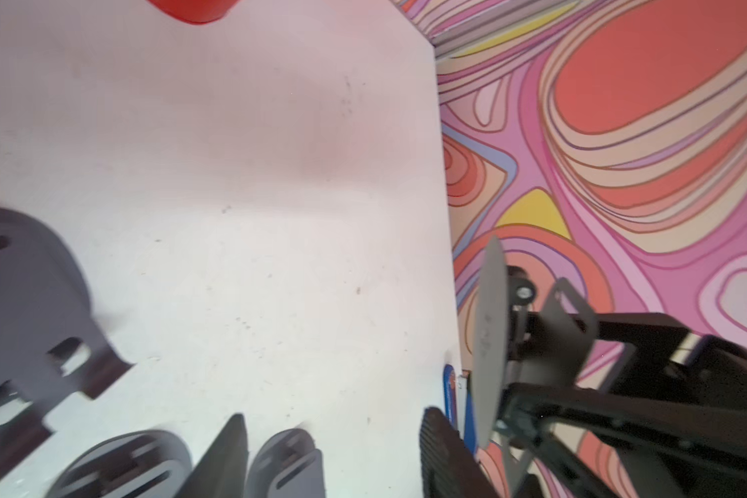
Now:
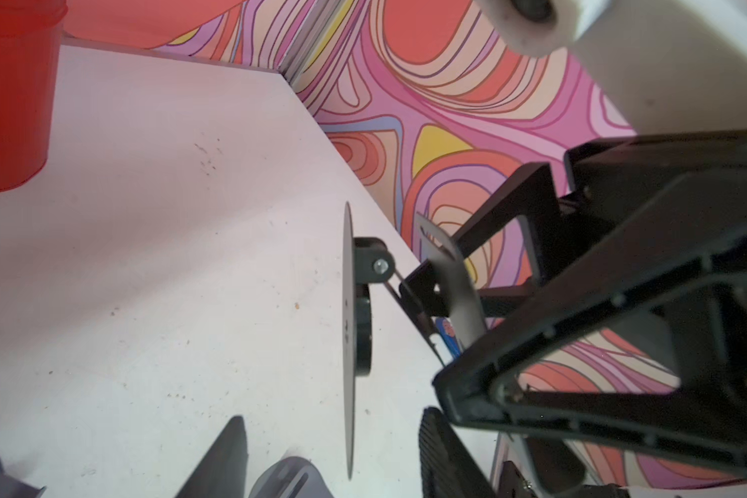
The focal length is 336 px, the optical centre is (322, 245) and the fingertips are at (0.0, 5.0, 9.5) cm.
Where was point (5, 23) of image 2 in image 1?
out of view
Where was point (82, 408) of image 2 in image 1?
[170, 292]
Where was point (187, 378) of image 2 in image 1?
[257, 310]
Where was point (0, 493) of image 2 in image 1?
[91, 345]
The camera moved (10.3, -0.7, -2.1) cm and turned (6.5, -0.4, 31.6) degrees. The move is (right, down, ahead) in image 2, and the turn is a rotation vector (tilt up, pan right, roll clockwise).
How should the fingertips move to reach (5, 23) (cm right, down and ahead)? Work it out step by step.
Match in image 1: out of view, so can't triangulate
Estimated depth ≈ 18.4 cm
Right of the camera ≈ -17.5 cm
Down from the camera ≈ -11.4 cm
From the fingertips = (right, down, depth) − fingertips = (-17.5, -11.4, 18.4) − (0.0, 5.0, 9.5) = (-17.5, -16.4, 8.9) cm
Between the fingers? no
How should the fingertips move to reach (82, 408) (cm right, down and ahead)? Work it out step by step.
Match in image 1: (170, 292)
Lens distortion: small
Without the rotation = (170, 292) rotated by (-6.5, 0.4, -31.6) degrees = (226, 405)
Shift in x = 226 − 82 = 144 px
Pixels from centre = 226 − 322 = -96 px
Depth = (focal length × move right − pixels from centre × move ahead) / shift = (336 × 10.3 − (-96) × (-2.1)) / 144 = (3460.8 − 201.6) / 144 = 3259.2 / 144 = 22.6 cm
Right of the camera ≈ -16.2 cm
Down from the camera ≈ 10.3 cm
From the fingertips = (right, down, depth) − fingertips = (-16.2, 10.3, 22.6) − (0.0, 5.0, 9.5) = (-16.2, 5.3, 13.1) cm
Between the fingers? no
